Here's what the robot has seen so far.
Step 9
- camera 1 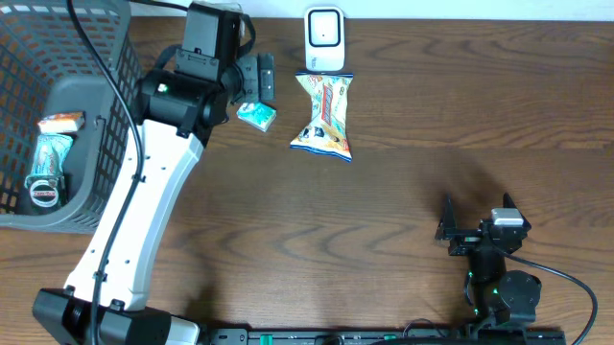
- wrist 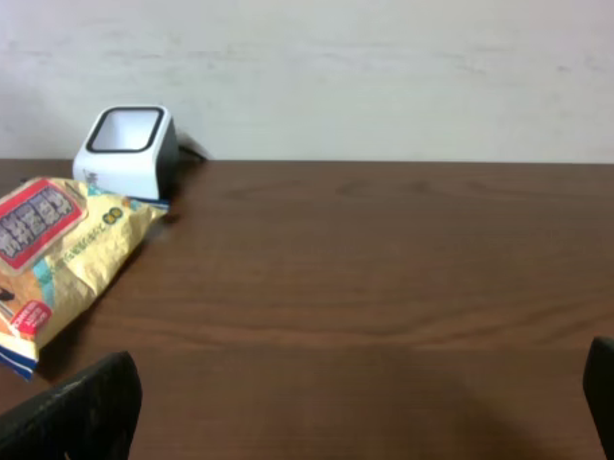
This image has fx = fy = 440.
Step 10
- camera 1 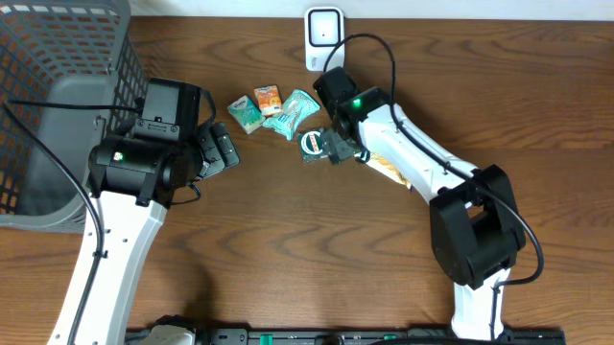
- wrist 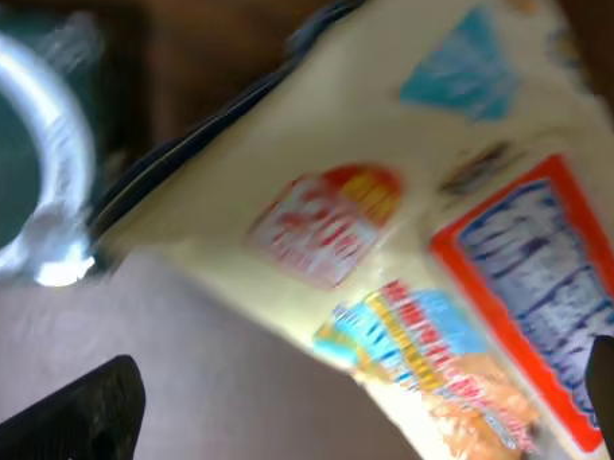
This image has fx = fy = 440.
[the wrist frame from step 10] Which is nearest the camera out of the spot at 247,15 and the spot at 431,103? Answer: the spot at 431,103
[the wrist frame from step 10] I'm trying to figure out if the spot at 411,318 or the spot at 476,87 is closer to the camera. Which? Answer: the spot at 476,87
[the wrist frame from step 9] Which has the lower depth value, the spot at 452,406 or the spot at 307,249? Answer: the spot at 452,406
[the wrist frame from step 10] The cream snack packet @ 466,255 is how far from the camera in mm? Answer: 115 mm
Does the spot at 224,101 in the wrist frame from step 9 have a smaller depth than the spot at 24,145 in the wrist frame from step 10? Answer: no
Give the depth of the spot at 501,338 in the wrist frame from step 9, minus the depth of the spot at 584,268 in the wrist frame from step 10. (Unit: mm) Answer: 192 mm
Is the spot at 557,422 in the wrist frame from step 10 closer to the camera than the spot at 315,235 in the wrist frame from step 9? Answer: yes
